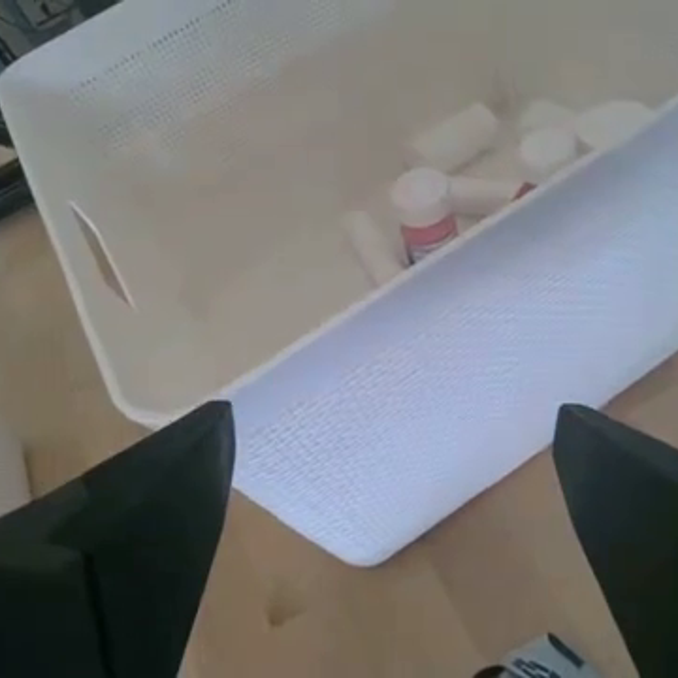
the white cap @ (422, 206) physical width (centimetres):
3.7
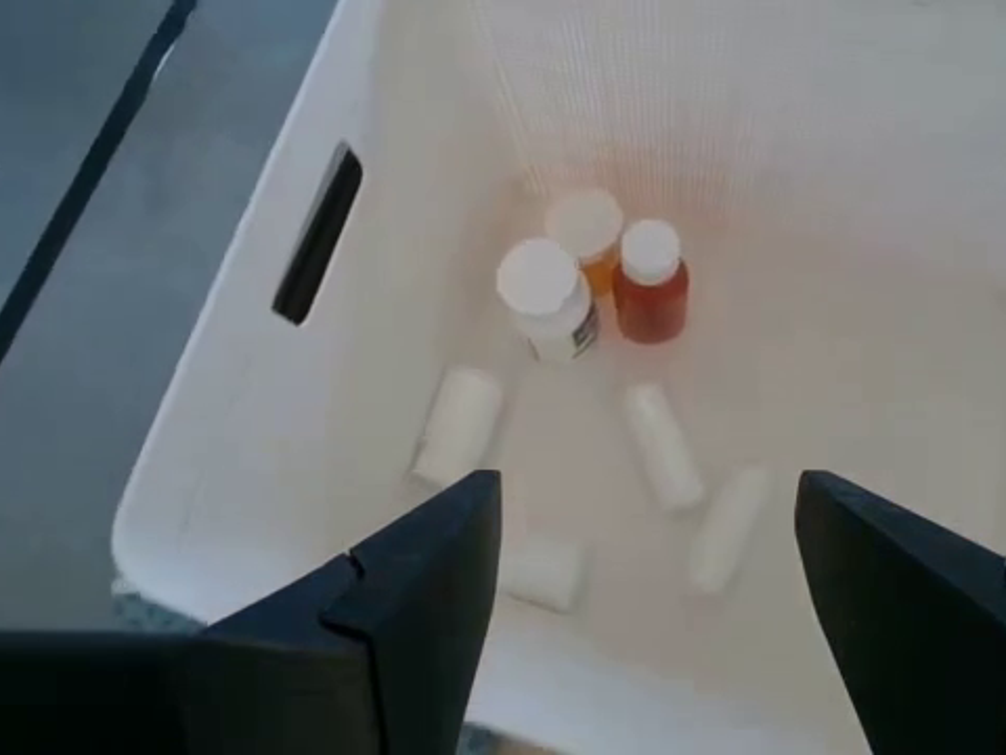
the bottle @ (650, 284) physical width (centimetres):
4.0
